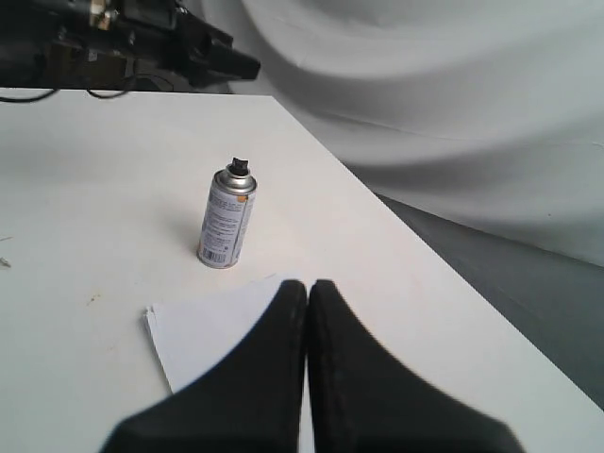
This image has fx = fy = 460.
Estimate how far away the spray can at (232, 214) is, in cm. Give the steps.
Real size: about 5.4 cm
Endpoints: (206, 209), (248, 218)
Size in the image = sqrt((248 - 206)^2 + (218 - 209)^2) = 43 px
Distance from the camera = focal length * real size / size in the image = 460 * 5.4 / 43 = 57.8 cm
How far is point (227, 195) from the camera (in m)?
0.57
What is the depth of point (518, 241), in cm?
97.0
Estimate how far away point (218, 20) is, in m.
1.73
